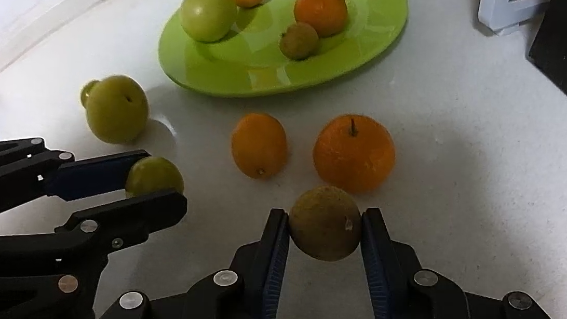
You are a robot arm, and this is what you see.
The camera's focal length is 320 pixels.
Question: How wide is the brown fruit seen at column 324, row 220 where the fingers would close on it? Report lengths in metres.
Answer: 0.026 meters.

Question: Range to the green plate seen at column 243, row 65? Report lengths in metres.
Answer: 0.235 meters.

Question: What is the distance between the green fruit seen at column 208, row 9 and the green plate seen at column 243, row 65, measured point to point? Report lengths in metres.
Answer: 0.058 meters.

